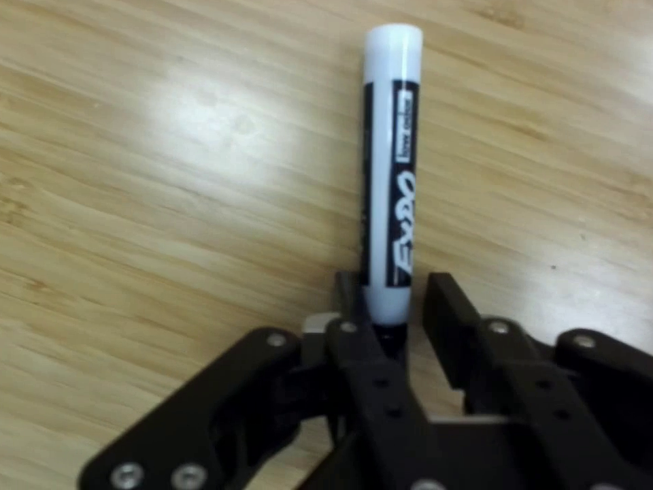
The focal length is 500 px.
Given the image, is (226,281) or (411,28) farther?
(226,281)

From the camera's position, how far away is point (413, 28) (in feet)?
0.472

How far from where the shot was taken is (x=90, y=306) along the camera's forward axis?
0.540 feet

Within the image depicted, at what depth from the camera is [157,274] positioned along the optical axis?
0.540 feet

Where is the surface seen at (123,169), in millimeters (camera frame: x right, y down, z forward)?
(-67, -25, 161)

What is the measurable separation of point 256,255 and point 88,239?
5.6cm

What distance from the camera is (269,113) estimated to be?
161 millimetres

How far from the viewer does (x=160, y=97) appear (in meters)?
0.160

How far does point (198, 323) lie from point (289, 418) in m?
0.059

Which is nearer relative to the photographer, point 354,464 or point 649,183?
point 354,464

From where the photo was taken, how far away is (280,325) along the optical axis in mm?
166

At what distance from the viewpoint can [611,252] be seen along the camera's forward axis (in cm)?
16.8

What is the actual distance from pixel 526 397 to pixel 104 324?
0.132m

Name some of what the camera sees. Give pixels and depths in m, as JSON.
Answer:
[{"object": "marker", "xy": [390, 164], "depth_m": 0.145}]

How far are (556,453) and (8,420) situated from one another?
6.78 inches

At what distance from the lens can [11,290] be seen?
0.536ft

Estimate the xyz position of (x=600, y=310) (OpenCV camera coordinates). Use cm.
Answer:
(9.0, 2.2, 16.9)
